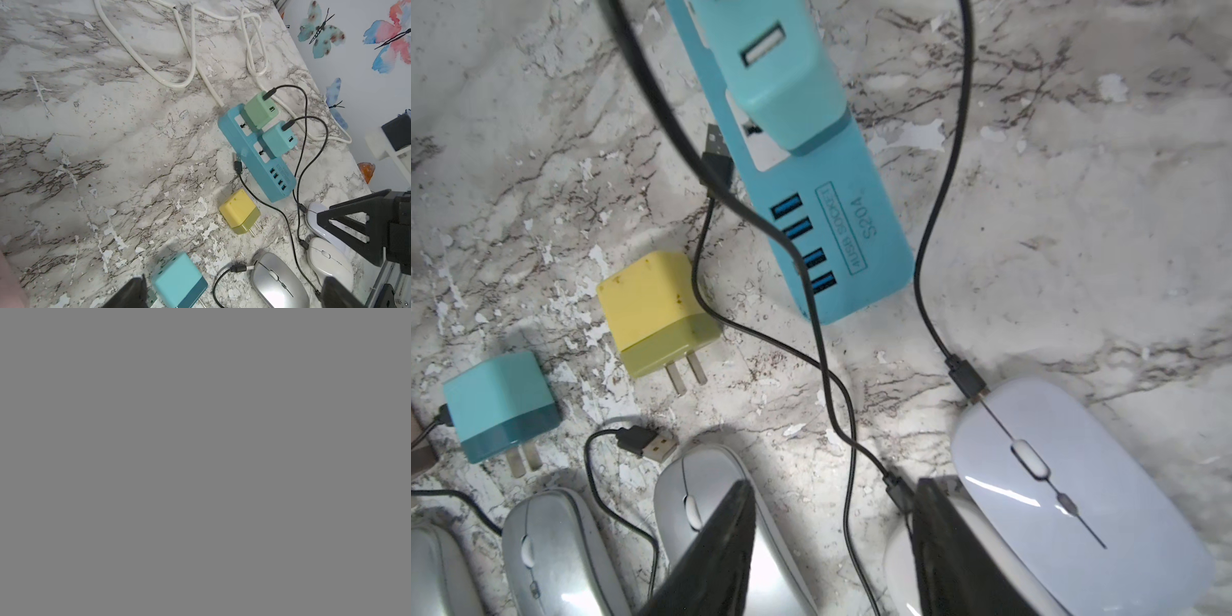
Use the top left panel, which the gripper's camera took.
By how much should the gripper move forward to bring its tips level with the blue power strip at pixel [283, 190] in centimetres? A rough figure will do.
22 cm
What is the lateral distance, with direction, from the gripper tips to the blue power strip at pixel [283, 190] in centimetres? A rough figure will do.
right by 9 cm
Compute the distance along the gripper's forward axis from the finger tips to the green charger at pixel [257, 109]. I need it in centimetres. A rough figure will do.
25 cm
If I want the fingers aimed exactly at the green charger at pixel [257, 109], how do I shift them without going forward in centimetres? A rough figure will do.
right by 4 cm, then up by 2 cm
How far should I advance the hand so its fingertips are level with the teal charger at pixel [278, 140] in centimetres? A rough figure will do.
23 cm
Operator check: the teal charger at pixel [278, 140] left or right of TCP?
right
